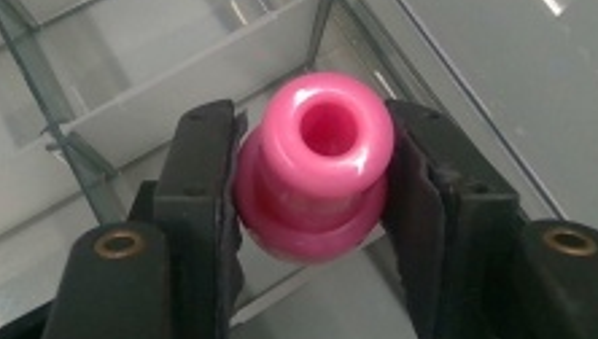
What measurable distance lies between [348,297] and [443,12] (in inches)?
3.29

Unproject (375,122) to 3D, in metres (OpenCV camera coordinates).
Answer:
(0.009, -0.006, 0.069)

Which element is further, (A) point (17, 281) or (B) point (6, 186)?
(A) point (17, 281)

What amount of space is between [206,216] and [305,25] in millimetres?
80

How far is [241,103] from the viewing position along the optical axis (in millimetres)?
157

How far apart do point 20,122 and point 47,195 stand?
0.03 m

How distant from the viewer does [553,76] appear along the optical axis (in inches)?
6.52

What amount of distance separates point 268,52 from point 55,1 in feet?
0.21

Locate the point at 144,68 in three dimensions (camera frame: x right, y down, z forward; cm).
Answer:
(-4.3, -2.8, 15.9)

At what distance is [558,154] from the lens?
0.16 meters

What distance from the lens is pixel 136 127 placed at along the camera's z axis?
0.13 metres

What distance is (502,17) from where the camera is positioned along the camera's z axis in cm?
16.8

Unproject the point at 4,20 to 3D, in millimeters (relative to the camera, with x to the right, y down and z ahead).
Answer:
(-73, -37, 137)

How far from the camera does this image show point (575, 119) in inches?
6.44

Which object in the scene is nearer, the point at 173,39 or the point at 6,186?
the point at 6,186

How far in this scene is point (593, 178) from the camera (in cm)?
16.1

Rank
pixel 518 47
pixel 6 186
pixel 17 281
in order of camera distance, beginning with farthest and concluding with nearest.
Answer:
pixel 518 47 → pixel 17 281 → pixel 6 186

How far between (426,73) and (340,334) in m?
0.07

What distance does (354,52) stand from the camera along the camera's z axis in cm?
16.4

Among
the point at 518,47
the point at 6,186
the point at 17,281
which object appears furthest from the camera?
the point at 518,47

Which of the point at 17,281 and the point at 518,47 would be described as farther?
the point at 518,47

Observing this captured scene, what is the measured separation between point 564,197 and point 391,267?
4.9 cm

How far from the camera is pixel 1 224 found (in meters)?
0.14
